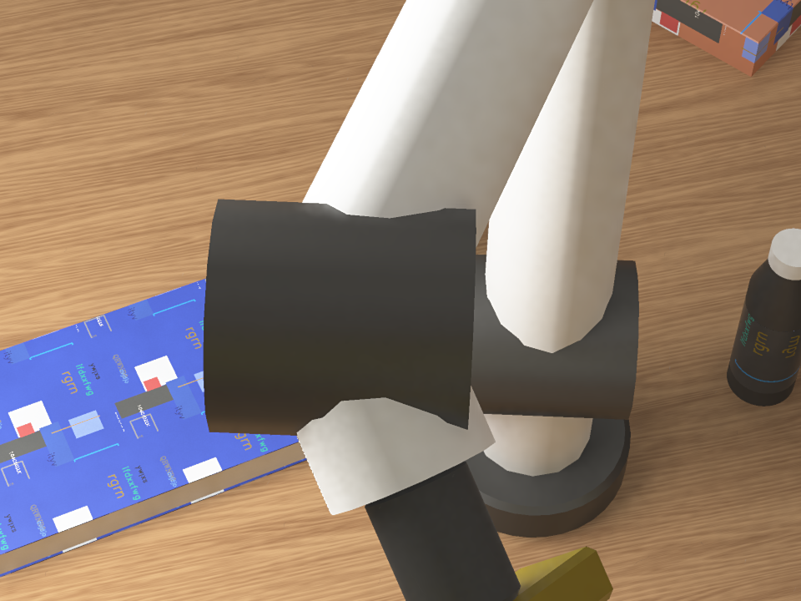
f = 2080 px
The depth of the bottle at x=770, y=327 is 4 feet.
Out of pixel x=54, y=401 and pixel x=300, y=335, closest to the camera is pixel x=300, y=335.
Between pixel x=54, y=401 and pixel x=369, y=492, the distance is 2 feet.
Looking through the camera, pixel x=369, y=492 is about 3 feet away.
